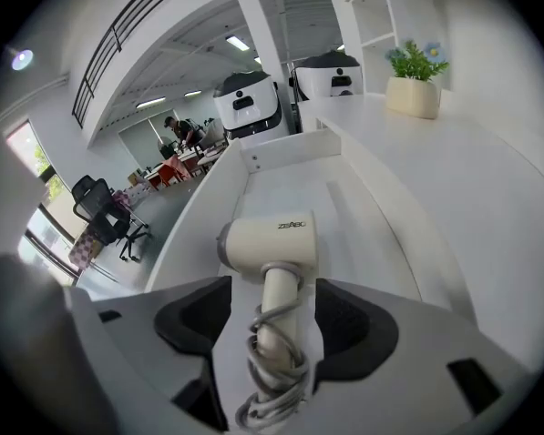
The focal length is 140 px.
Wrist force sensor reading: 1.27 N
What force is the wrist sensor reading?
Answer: The wrist force sensor reads 1.27 N.
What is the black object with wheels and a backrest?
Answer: An office chair
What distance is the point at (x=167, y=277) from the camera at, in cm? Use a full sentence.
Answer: The distance between the lens and the point at (x=167, y=277) is 12.0 centimetres.
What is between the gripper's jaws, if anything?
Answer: A hair dryer's handle, wrapped in its cord
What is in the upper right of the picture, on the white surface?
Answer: It is a potted plant with blue flowers.
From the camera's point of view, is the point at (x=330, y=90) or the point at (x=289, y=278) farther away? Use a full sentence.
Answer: Depth comparison of the point at (x=289, y=278) and the point at (x=330, y=90): the farther is the point at (x=330, y=90).
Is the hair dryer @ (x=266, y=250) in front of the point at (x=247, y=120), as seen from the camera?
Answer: yep
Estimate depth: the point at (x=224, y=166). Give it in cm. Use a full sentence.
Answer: The distance from the camera to the point at (x=224, y=166) is 27.6 centimetres.
